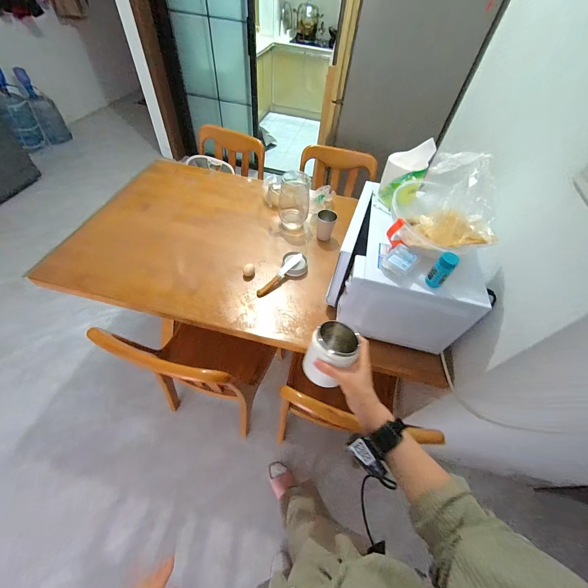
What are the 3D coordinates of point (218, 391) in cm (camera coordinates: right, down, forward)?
(-28.8, 37.3, 102.6)

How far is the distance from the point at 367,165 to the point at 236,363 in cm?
120.8

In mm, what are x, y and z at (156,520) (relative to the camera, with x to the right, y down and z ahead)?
(-576, 948, 1123)

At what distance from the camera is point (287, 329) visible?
0.843 metres

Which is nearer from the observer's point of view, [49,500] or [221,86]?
[49,500]

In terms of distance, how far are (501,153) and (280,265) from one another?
98.8 centimetres

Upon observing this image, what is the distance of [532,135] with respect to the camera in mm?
887

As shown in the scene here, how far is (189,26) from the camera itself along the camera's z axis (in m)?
2.010

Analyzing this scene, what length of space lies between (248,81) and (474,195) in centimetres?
232.9

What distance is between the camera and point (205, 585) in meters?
1.013

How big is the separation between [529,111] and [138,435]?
6.747 ft

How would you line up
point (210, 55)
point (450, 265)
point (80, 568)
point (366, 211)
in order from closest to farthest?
point (450, 265) → point (366, 211) → point (80, 568) → point (210, 55)

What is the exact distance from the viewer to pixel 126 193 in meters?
1.140

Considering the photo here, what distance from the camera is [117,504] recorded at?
3.819ft

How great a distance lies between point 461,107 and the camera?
1312mm

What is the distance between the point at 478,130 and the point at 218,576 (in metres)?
2.117

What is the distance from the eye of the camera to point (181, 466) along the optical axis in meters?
1.221

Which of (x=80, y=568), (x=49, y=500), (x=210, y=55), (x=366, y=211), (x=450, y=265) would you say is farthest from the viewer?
(x=210, y=55)

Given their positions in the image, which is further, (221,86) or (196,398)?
(221,86)

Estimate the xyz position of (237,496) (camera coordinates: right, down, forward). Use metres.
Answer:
(-0.253, 0.910, 1.206)

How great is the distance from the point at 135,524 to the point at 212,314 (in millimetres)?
1025

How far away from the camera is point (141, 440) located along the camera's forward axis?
129.9 centimetres

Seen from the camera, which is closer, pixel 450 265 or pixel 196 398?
pixel 450 265
